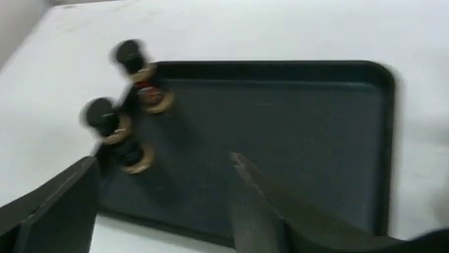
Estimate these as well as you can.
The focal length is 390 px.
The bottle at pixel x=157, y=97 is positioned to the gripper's left.
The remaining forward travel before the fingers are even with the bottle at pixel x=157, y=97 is 26.9 centimeters.
